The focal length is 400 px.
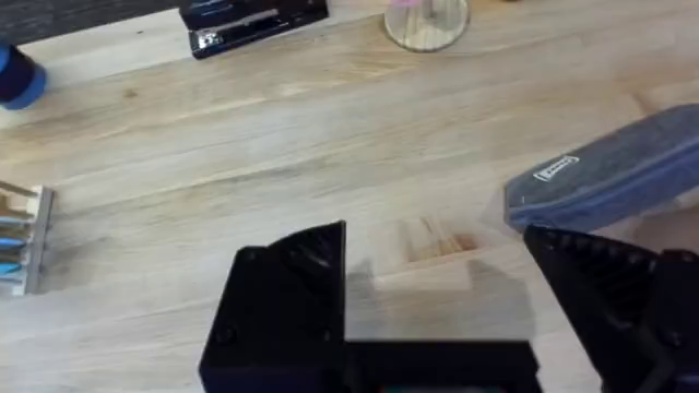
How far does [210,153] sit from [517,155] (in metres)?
0.355

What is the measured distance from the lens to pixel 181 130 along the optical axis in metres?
0.497

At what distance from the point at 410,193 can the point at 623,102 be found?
0.838 ft

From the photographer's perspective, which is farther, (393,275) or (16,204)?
(16,204)

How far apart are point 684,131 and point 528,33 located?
0.213 m

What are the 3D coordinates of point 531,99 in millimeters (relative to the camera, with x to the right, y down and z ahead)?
(210, -114, 452)

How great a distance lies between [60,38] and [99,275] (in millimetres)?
359

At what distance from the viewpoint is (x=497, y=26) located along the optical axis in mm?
486

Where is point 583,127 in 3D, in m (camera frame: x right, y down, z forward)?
(0.260, -0.080, 0.435)

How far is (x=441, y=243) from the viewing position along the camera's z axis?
0.416 meters

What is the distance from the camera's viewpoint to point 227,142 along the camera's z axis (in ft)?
1.588

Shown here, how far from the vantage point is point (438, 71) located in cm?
47.7

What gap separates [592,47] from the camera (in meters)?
0.462

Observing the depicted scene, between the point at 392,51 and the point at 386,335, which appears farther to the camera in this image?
the point at 392,51

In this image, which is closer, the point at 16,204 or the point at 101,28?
the point at 16,204

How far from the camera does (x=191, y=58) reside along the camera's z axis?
528 mm

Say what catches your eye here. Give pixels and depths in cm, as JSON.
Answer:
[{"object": "bag", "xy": [612, 174], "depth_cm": 32.7}]

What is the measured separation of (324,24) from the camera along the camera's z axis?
20.37 inches
